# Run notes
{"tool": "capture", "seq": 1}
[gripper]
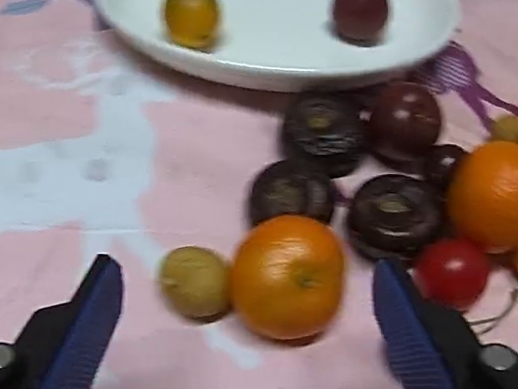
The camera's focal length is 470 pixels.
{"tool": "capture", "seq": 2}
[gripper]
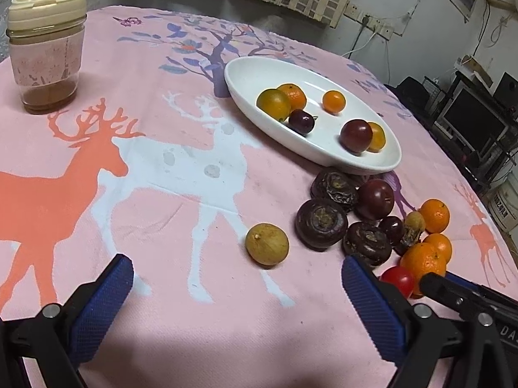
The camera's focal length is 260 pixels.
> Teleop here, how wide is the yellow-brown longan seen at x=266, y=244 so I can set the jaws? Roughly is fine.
0.03 meters.
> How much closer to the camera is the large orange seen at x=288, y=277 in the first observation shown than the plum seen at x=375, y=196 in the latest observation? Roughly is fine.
0.06 meters.
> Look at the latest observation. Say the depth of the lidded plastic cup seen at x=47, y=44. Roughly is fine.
0.15 meters.
